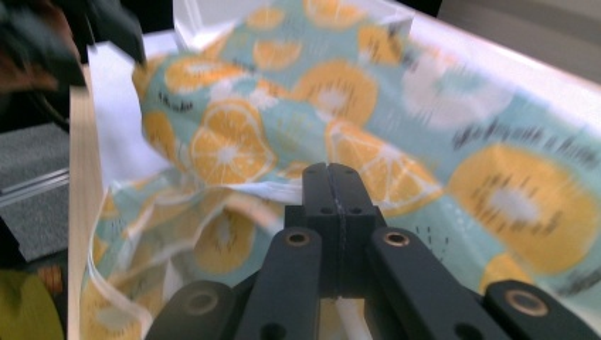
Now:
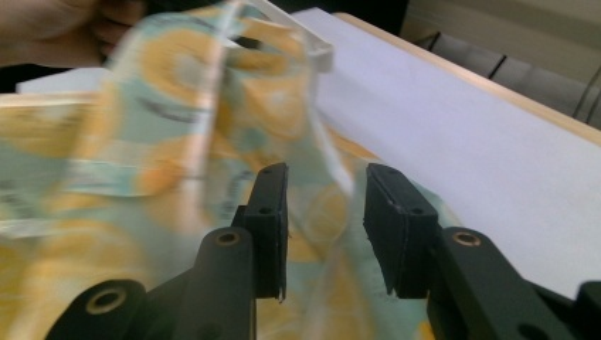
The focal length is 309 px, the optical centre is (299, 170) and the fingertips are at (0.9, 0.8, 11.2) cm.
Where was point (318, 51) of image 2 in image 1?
[396, 16]
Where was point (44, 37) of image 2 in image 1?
out of view
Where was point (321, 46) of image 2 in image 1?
[398, 12]
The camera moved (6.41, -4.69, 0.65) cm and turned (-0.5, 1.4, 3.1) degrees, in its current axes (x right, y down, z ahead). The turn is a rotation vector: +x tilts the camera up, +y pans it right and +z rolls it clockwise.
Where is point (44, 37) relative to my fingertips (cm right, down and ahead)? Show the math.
Same point in image 1: out of view, so can't triangulate
Depth ≈ 21.8 cm
Right of the camera ≈ -18.2 cm
Down from the camera ≈ -9.5 cm
Offset = (right, down, depth) - fingertips = (-18.2, -9.5, 21.8) - (0.9, 0.8, 11.2) = (-19.1, -10.3, 10.6) cm
Would the fingertips close on that exact spot? no
